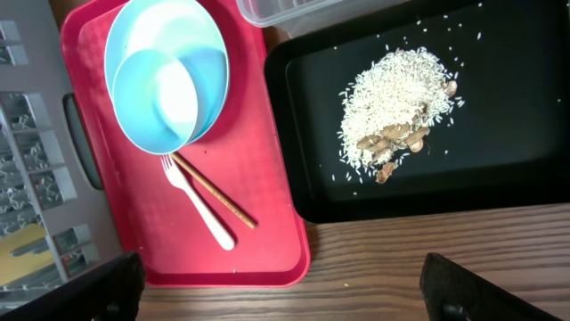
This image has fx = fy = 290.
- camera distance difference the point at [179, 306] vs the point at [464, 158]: 17.5 cm.
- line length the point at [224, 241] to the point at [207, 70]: 21.9 cm.
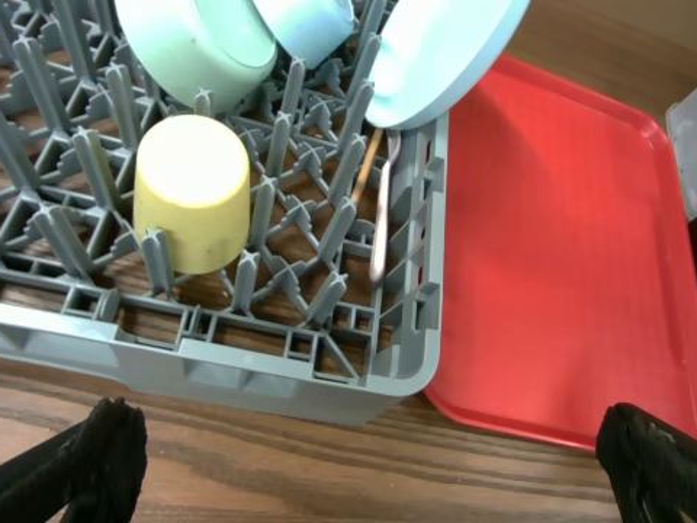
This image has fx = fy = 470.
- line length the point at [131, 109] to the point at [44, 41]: 12.4 cm.
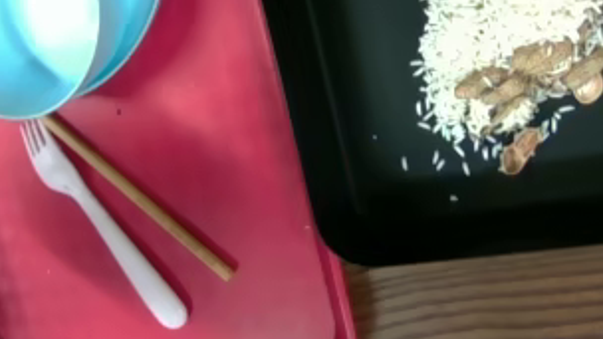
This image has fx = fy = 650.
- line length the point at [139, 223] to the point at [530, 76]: 23.6 cm.
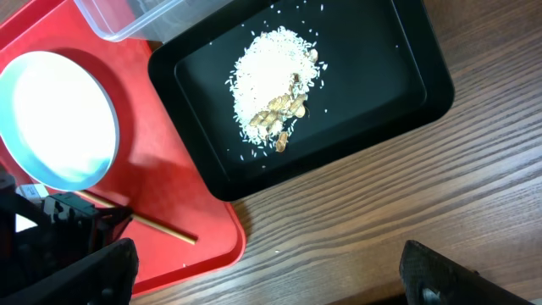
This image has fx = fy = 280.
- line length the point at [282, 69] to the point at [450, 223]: 26.0 cm.
